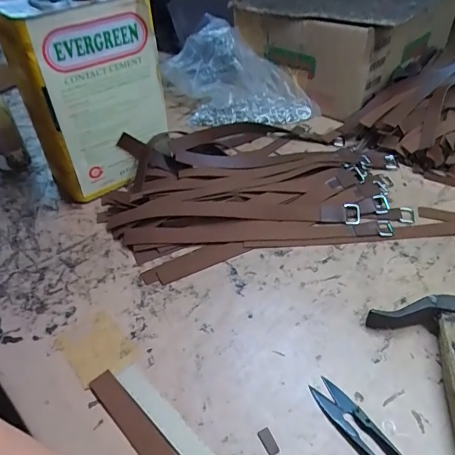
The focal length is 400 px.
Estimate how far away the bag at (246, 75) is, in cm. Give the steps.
Endpoints: (207, 14), (315, 116)
Actual size ≈ 25.5 cm
Apparent size = √((315 − 207)² + (116 − 14)²) = 149 px
Depth = focal length × actual size ÷ apparent size = 400 × 25.5 ÷ 149 = 68.5 cm
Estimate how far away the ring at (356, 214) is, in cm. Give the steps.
Endpoints: (351, 203), (351, 225)
Actual size ≈ 2.7 cm
Apparent size = 225 − 203 = 22 px
Depth = focal length × actual size ÷ apparent size = 400 × 2.7 ÷ 22 = 49.1 cm
